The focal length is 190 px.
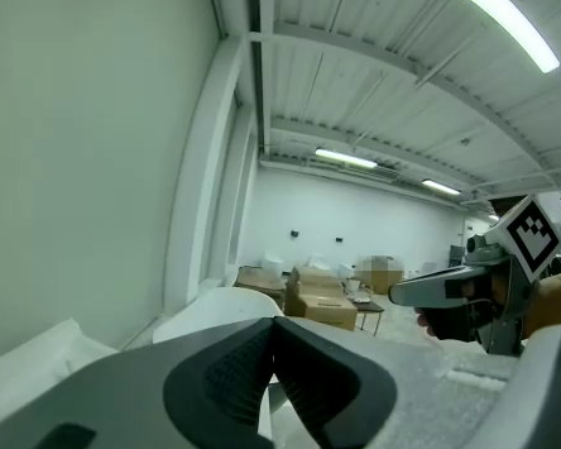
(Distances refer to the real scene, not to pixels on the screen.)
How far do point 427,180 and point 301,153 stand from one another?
3.068 metres

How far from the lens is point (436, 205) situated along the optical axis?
513.2cm

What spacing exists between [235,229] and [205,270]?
1.099 meters

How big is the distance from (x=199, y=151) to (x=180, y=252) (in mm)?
665

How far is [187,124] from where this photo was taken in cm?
108.9

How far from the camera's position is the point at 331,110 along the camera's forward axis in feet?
8.583

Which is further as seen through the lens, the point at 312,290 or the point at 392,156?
the point at 392,156

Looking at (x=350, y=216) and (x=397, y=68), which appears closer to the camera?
(x=397, y=68)

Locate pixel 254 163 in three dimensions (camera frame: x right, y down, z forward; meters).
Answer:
(-0.528, -1.244, 3.775)

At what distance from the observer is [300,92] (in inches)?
91.24

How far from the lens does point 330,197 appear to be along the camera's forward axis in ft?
15.803

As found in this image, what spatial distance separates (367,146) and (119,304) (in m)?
3.889

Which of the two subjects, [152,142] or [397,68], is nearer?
[152,142]

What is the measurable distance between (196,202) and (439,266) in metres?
6.948

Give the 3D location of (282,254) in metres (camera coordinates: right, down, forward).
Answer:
(0.048, 0.749, 4.656)

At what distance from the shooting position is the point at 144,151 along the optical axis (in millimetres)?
724

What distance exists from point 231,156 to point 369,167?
3.516 metres

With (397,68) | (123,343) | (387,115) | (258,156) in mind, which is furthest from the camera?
(258,156)

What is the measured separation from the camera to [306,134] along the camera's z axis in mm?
3090

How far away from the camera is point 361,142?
10.505 ft

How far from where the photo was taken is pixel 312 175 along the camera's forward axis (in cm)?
479.3

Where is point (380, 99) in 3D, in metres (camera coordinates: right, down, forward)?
(1.354, -1.672, 2.118)

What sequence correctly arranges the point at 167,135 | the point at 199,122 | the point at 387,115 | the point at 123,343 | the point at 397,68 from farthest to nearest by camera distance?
1. the point at 387,115
2. the point at 397,68
3. the point at 199,122
4. the point at 167,135
5. the point at 123,343
